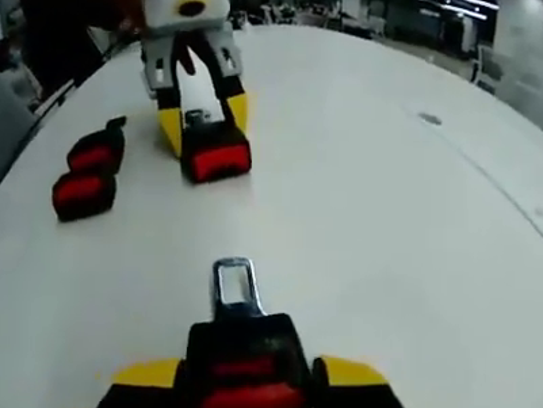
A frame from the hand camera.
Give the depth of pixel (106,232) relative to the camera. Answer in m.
0.181 m

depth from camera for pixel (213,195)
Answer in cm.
21.5 cm

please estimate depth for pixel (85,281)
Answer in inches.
5.8 in

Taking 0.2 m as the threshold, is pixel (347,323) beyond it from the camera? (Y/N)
N

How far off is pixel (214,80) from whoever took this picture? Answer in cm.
26.1 cm

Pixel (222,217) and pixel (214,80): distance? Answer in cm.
14.8 cm

